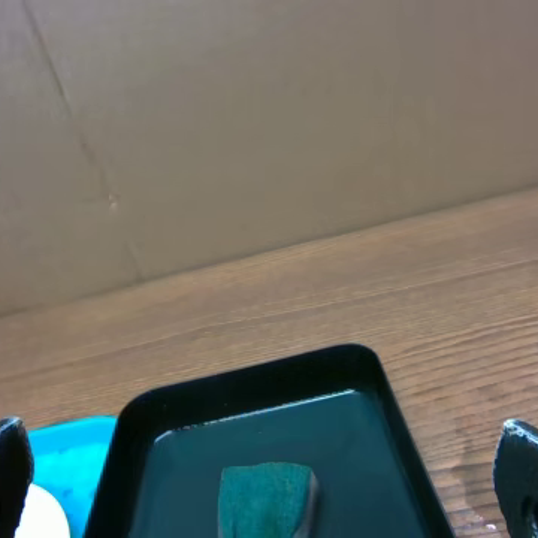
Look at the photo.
Looking at the wrist feed, should the fingers be moved up or down to point at the green sponge @ (x=269, y=490)?
Down
Relative to the gripper, is the tray @ (x=299, y=410) on the left?
No
What forward distance along the tool axis separates the fingertips from the green sponge @ (x=269, y=490)? Measure in inches.
4.6 inches
